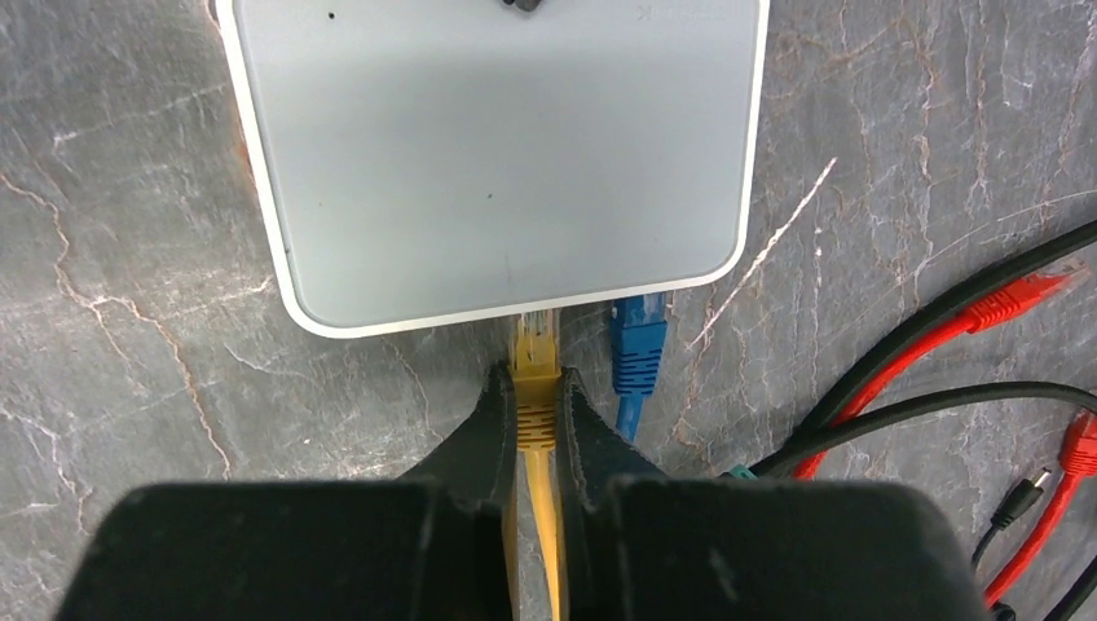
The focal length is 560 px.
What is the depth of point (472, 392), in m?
0.153
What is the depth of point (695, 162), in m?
0.120
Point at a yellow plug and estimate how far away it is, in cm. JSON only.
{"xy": [534, 356], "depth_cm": 13.6}
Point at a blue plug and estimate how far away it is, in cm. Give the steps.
Position in the image: (638, 343)
Edges: (612, 367), (659, 367)
Apparent size = 659 - 612 = 47 px
Real size: about 1.3 cm
Depth = focal length * real size / apparent size = 560 * 1.3 / 47 = 15.5 cm
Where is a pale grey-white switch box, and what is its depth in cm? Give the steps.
Position in the image: (498, 155)
Edges: (254, 168), (752, 168)
Apparent size = 752 - 254 = 498 px
Real size: about 10.1 cm
Depth = focal length * real size / apparent size = 560 * 10.1 / 498 = 11.4 cm
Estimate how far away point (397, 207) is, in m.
0.108
